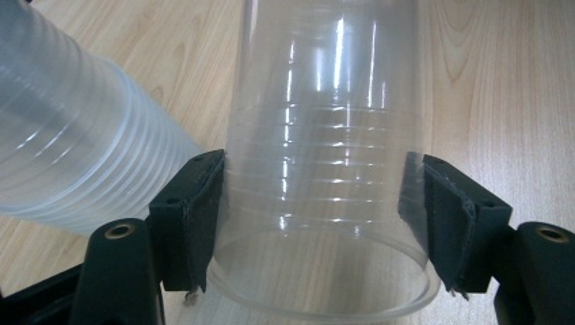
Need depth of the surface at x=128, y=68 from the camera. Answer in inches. Looks like 10.5 in.
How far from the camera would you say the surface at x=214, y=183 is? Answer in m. Approximately 0.087 m.
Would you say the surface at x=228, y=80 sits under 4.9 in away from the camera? no
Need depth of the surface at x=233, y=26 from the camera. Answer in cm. Somewhere near 26.2 cm.
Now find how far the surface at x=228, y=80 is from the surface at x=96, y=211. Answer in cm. About 14.9 cm.
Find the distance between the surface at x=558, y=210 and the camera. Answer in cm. 14.7 cm.
